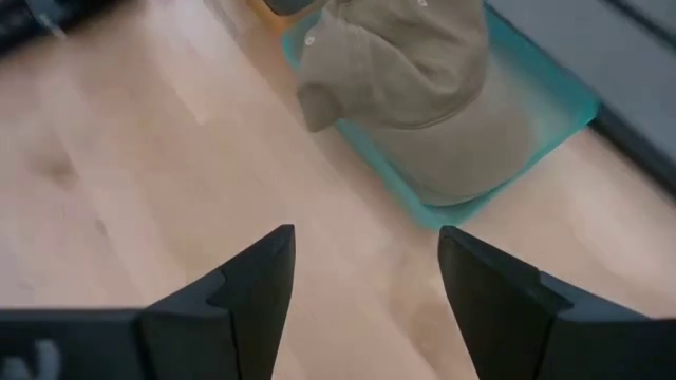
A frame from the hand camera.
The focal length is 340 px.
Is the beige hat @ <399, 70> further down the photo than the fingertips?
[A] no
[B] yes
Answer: A
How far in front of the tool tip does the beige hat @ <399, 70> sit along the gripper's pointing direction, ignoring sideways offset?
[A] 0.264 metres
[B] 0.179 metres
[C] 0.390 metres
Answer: B
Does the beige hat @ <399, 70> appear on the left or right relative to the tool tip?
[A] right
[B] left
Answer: A
